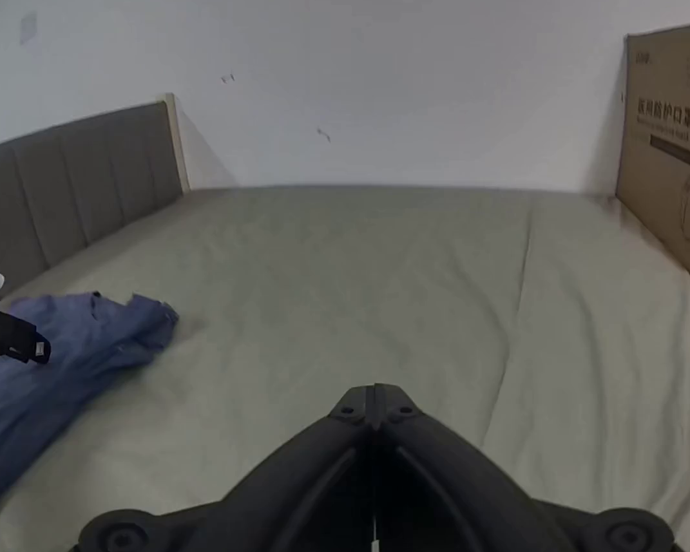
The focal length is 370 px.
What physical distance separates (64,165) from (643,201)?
1.554 meters

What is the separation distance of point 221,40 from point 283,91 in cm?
30.6

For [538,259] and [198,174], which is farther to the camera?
[198,174]

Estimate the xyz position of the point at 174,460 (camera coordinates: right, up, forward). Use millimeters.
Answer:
(-177, -193, 325)

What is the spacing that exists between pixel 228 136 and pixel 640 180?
4.288 feet

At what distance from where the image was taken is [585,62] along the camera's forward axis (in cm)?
75.6

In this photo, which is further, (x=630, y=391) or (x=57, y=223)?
(x=57, y=223)

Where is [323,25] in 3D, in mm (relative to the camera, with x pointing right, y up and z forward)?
(-76, 745, 923)

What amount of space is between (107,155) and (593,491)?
129.8 cm

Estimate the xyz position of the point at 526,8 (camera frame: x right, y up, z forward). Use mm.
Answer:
(494, 730, 736)

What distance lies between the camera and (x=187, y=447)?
341 millimetres

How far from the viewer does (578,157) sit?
898 millimetres

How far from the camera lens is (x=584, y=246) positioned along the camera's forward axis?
63.1 centimetres

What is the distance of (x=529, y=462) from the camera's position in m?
0.286

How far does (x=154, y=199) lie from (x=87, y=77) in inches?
31.75

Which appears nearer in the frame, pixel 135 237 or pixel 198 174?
pixel 135 237

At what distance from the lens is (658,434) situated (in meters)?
0.264

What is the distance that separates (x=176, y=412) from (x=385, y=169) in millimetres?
925

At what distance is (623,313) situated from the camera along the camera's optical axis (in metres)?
0.441

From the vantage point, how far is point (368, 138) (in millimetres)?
1064

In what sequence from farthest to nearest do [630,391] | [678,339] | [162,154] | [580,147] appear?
[162,154] → [580,147] → [678,339] → [630,391]

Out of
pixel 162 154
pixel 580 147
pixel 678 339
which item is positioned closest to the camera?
pixel 678 339

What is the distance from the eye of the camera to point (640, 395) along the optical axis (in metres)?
0.314
